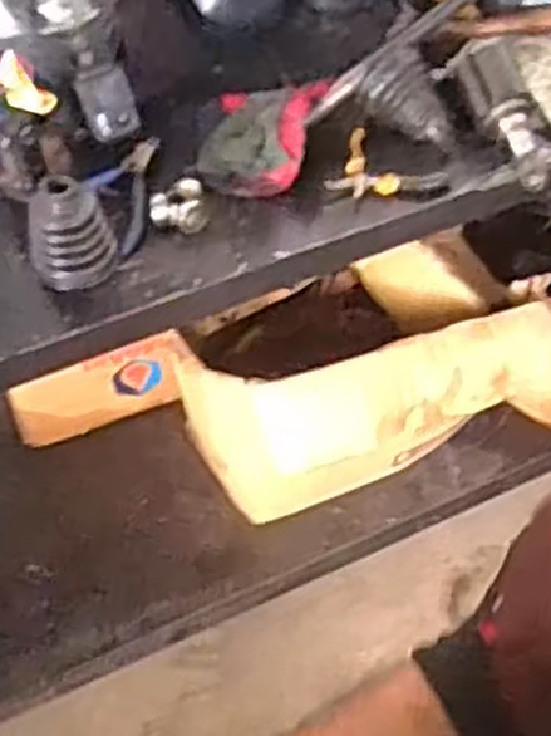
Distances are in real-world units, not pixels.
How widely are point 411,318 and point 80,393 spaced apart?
1.771ft

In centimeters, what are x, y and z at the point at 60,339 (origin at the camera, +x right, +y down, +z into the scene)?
(-19.2, -2.3, 90.9)

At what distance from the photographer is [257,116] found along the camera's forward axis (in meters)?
1.08

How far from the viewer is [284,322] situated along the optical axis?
1.47 meters

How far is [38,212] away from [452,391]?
1.894 ft

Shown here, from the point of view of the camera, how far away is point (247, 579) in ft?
4.74

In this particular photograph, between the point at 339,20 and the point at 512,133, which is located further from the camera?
the point at 339,20

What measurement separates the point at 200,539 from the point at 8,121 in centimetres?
71.0

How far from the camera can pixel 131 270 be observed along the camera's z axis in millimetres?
950

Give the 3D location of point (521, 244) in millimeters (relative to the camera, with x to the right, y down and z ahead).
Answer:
(396, -195, 1598)

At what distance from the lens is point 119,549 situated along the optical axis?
5.055 feet

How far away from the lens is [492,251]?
5.289ft

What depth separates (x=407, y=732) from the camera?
376mm

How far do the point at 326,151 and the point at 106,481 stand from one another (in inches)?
29.62

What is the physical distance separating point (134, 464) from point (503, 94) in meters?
0.85

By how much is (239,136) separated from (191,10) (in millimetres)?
225

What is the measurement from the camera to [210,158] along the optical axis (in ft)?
3.44

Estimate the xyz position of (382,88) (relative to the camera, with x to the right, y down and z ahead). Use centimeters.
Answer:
(11.1, -28.3, 104.1)

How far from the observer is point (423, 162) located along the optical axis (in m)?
1.07
